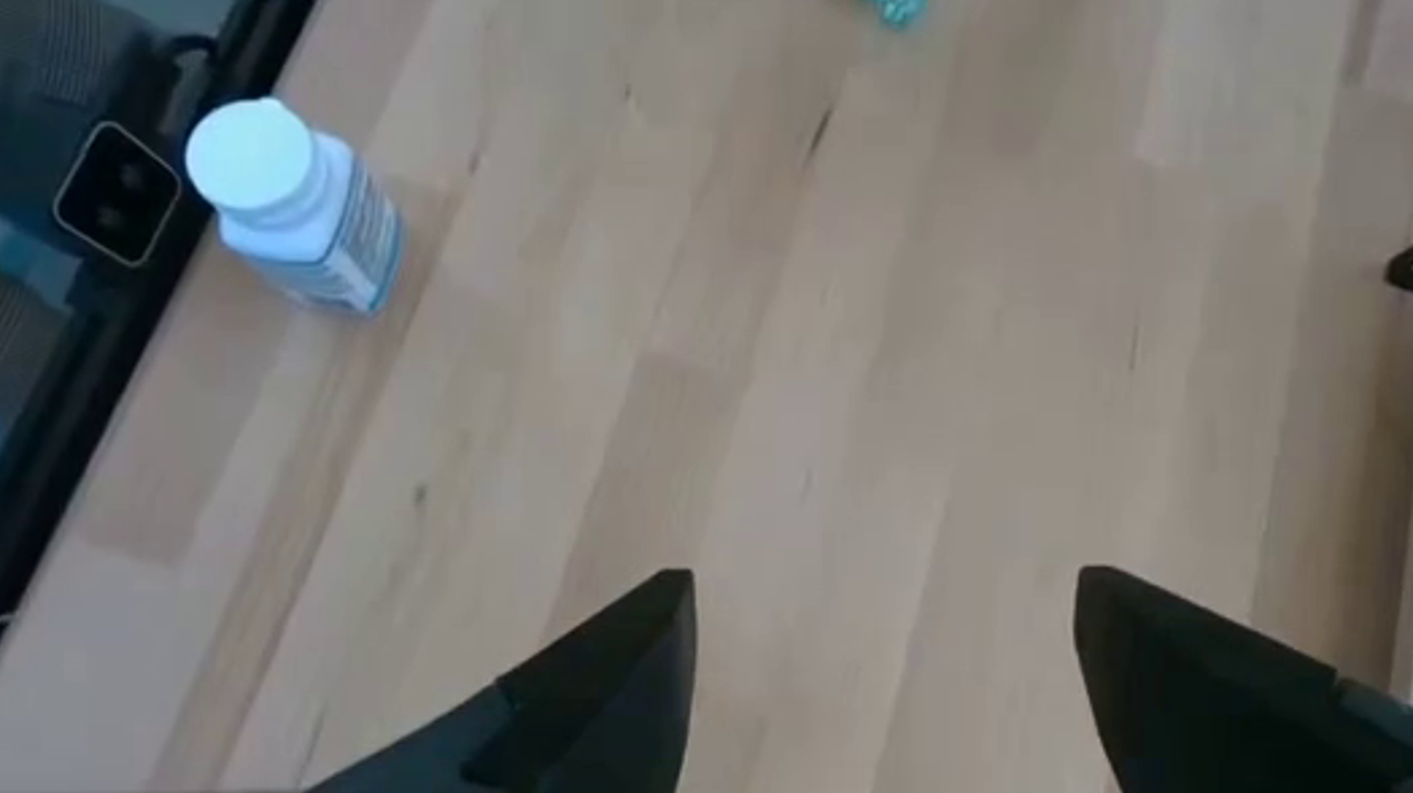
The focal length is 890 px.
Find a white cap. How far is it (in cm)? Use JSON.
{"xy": [254, 141], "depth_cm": 29.2}
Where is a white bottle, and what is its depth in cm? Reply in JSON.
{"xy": [289, 187], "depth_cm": 29.0}
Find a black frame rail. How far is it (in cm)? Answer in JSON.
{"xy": [1403, 273], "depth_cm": 41.3}
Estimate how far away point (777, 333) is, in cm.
38.2
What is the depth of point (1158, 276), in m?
0.41
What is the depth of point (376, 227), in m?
0.34
